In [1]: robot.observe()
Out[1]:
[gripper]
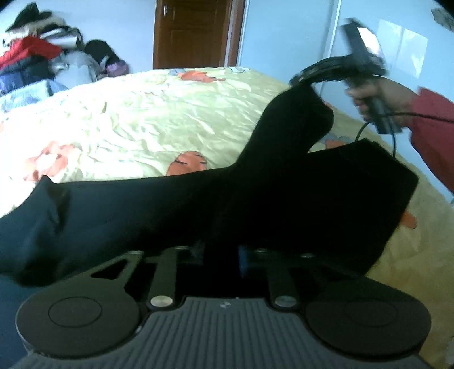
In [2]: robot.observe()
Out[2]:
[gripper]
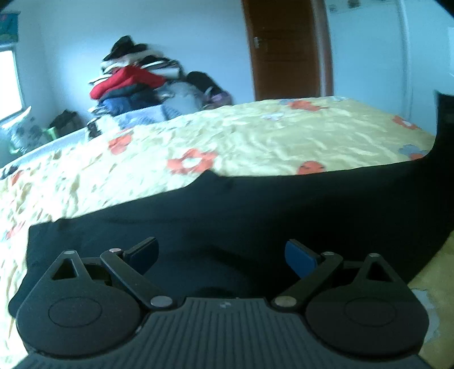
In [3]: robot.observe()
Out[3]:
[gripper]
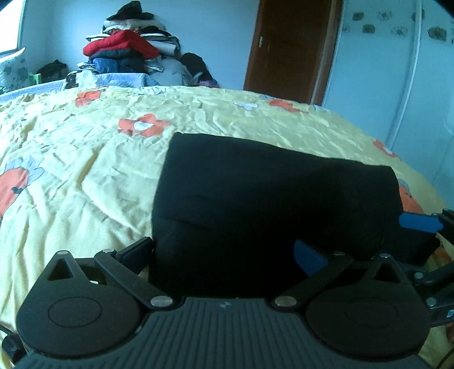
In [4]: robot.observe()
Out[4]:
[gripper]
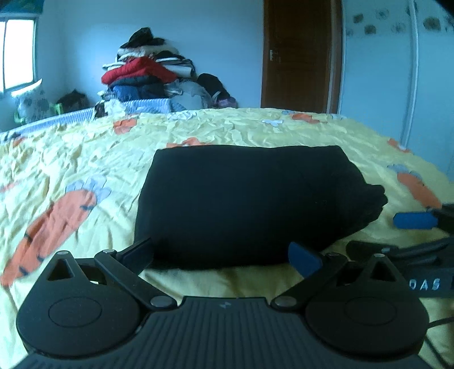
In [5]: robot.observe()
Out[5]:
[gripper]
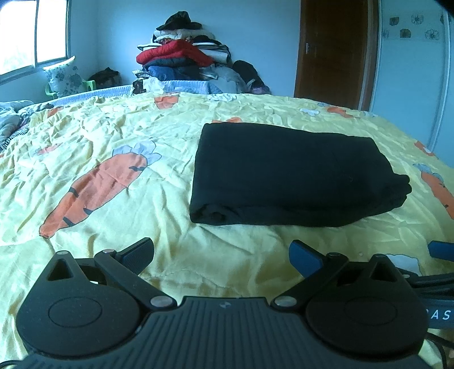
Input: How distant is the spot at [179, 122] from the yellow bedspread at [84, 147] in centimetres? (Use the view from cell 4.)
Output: 27.1 cm
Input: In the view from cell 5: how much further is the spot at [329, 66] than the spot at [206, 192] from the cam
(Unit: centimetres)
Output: 183.1 cm
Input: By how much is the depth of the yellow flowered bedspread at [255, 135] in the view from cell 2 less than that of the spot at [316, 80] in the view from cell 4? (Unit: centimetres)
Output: 182.0 cm
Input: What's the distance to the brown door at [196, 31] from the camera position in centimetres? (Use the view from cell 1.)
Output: 192.9 cm
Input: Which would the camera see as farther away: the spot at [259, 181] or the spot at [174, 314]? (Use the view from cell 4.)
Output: The spot at [259, 181]
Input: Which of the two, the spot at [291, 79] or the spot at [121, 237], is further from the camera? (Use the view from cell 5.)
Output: The spot at [291, 79]
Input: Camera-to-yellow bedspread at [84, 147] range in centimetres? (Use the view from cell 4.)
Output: 42.6 cm
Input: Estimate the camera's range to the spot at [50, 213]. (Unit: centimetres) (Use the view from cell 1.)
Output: 13.2 cm
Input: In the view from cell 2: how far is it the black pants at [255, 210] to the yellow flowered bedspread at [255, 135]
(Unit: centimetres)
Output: 26.4 cm
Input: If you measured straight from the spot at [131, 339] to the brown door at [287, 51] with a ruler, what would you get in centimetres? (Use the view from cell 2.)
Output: 277.5 cm
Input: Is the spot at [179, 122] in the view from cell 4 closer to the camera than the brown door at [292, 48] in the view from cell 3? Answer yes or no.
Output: Yes
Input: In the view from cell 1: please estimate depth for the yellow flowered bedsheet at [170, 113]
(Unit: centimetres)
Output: 33.1 cm
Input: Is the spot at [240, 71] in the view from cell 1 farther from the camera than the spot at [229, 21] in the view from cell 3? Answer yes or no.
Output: No
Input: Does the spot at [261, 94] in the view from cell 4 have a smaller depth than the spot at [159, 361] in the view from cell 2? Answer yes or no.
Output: No
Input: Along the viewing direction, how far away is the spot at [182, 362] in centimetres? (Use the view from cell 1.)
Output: 3.6 cm
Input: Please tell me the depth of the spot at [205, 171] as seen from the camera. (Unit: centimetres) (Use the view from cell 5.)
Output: 22.7 cm
